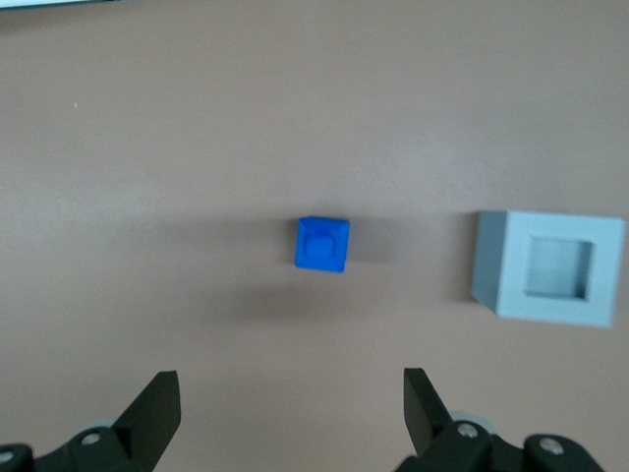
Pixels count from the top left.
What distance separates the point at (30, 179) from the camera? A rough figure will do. 44 centimeters.
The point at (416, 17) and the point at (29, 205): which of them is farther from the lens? The point at (29, 205).
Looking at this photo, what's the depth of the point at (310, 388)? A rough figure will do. 43 centimeters.
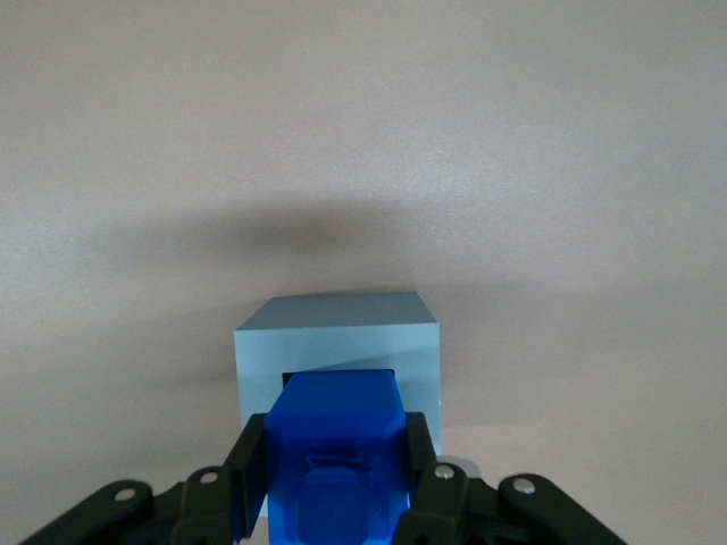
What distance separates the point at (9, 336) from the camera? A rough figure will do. 27 centimeters.
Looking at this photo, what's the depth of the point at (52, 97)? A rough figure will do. 25 centimeters.
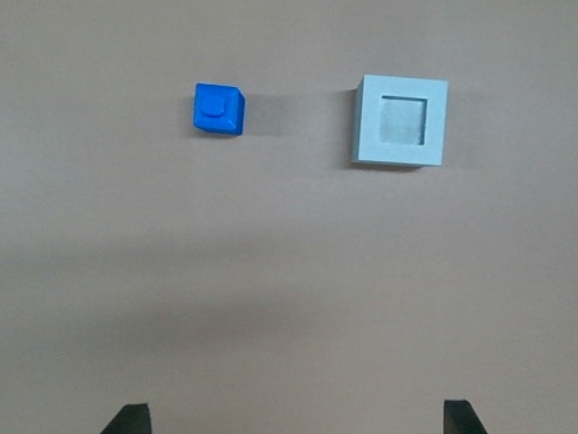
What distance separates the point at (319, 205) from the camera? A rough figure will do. 61 centimeters.
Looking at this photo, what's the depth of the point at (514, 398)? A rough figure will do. 62 centimeters.
